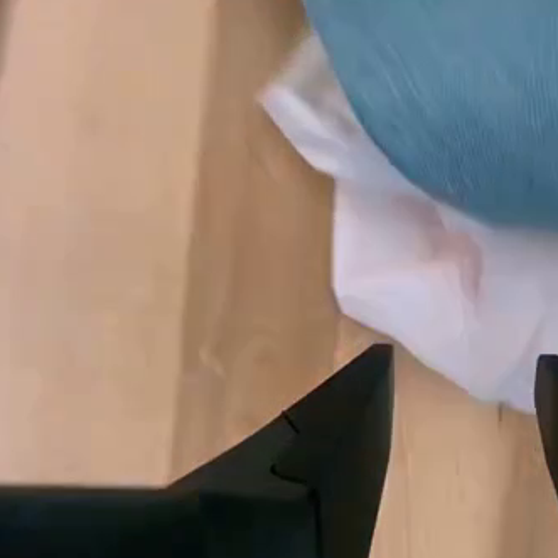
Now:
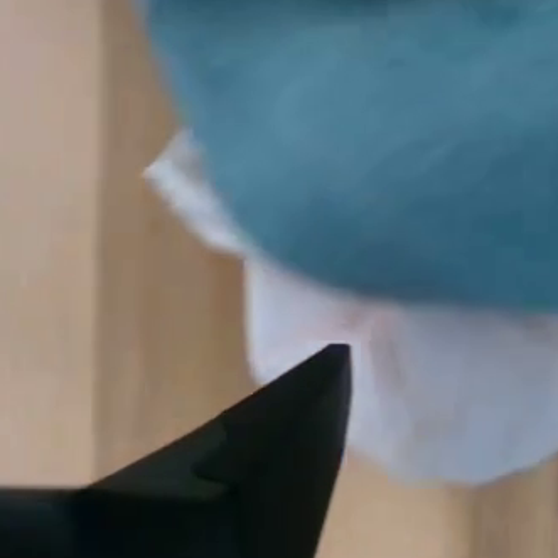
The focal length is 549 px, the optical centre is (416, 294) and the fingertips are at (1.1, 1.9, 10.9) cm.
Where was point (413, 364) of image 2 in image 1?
[487, 295]
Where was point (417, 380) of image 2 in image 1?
[496, 306]
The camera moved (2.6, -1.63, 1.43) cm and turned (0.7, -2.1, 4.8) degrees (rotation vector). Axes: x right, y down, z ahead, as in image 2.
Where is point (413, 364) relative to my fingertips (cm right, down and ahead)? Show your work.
In image 1: (487, 295)
Lens distortion: small
Corrected for the turn = (487, 295) rotated by (-0.7, 2.1, -4.8) degrees = (508, 295)
Parallax in x = 508 - 413 = 95 px
Pixels from centre = 508 - 416 = 92 px
Depth = (focal length · move right - pixels from centre · move ahead) / parallax = (549 · 2.6 - 92 · 1.43) / 95 = (1427.4 - 131.56) / 95 = 1295.84 / 95 = 13.6 cm
Right of the camera = (x - centre x) · depth / focal length = (413 - 416) · 13.6 / 549 = -0.1 cm
Down from the camera = (y - centre y) · depth / focal length = (364 - 294) · 13.6 / 549 = 1.7 cm
Offset = (right, down, depth) - fingertips = (-0.1, 1.7, 13.6) - (1.1, 1.9, 10.9) = (-1.2, -0.2, 2.7) cm
If I closed now, would that point be between the fingertips? no
